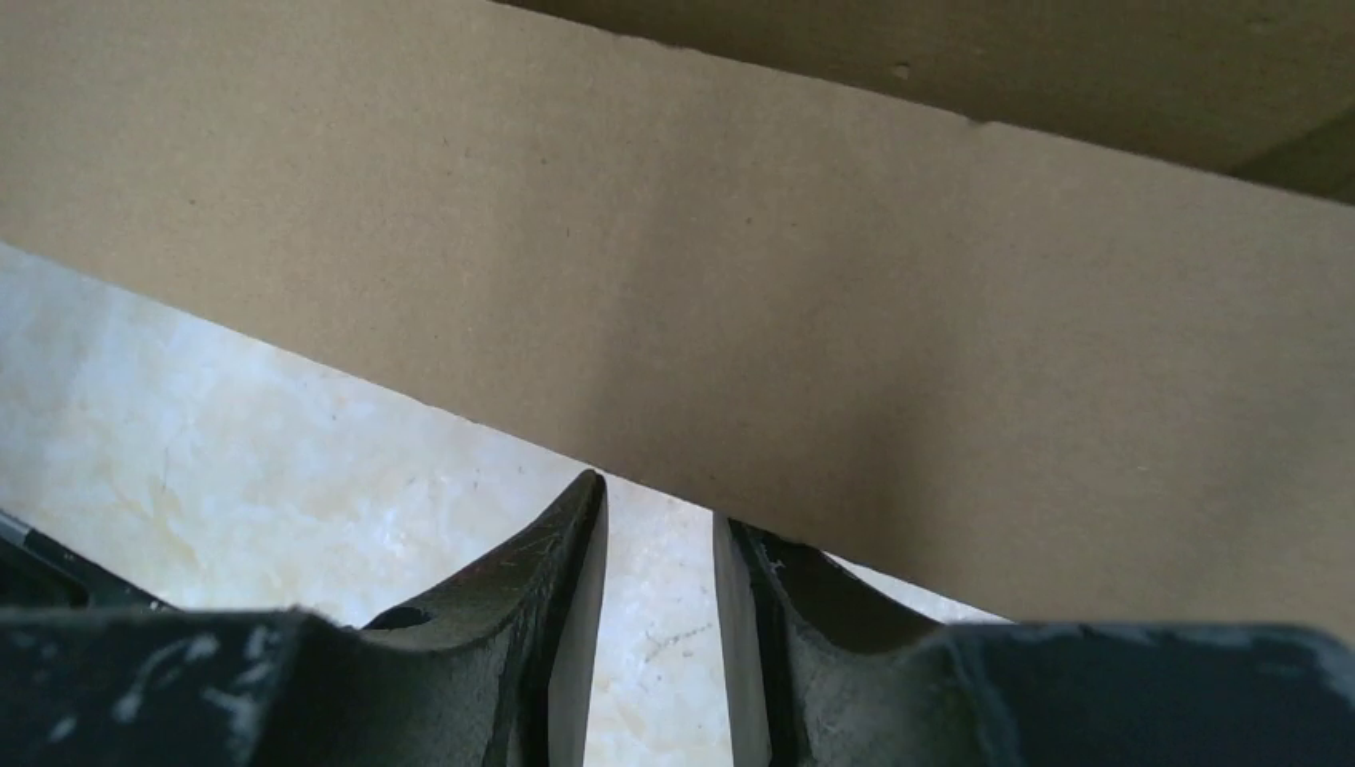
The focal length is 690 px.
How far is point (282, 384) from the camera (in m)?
0.32
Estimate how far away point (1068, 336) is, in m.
0.09
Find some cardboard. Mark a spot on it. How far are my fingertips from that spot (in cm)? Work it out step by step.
Where the fingertips would meet: at (659, 483), depth ~ 14.9 cm
Cardboard: at (957, 342), depth ~ 9.2 cm
Forward = object depth - fingertip depth = 9.2 - 14.9 = -5.7 cm
Right of the fingertips ~ 4.1 cm
Down from the fingertips ~ -2.6 cm
Distance = sqrt(forward**2 + right**2 + down**2) = sqrt((-5.7)**2 + 4.1**2 + (-2.6)**2) = 7.5 cm
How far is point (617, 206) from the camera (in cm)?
10.0
